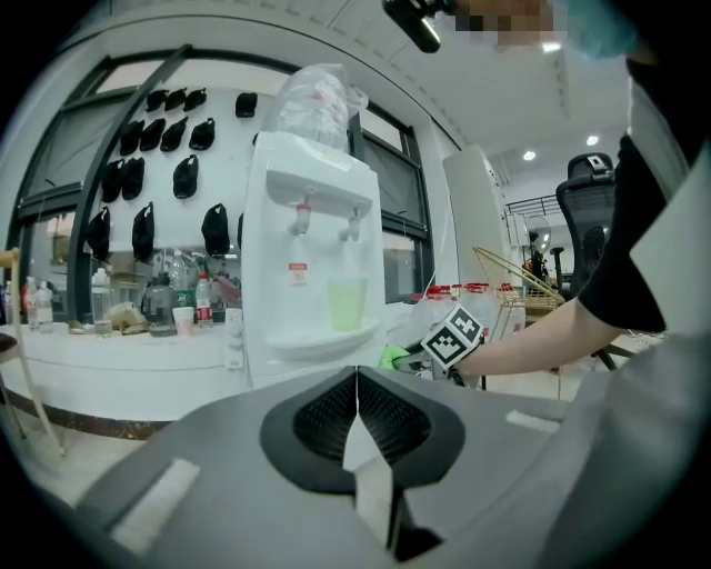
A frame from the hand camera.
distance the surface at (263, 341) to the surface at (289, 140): 368 mm
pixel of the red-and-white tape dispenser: No red-and-white tape dispenser in this image
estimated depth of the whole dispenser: 317 mm
